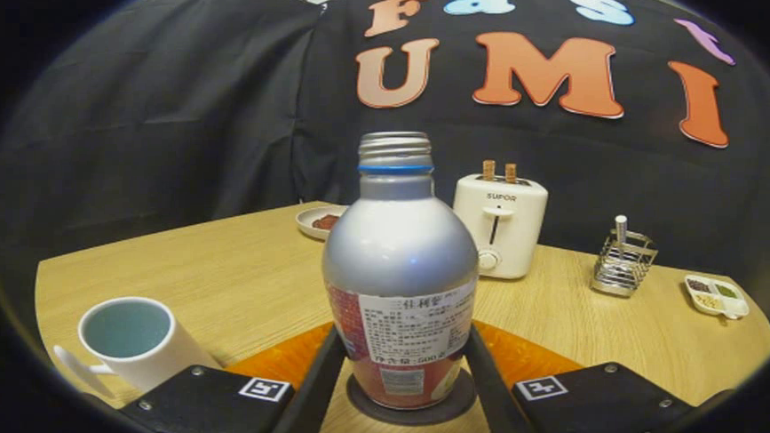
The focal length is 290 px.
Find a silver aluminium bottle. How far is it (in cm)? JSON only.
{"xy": [399, 268], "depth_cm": 9.6}
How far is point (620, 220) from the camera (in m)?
0.287
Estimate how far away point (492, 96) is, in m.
0.668
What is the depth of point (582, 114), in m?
0.557
